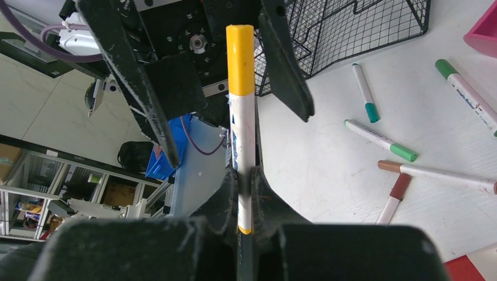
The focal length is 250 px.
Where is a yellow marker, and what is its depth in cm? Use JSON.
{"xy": [238, 32], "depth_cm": 10.7}
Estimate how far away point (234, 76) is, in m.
0.116
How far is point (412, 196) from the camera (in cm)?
29.3
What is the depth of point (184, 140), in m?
1.042
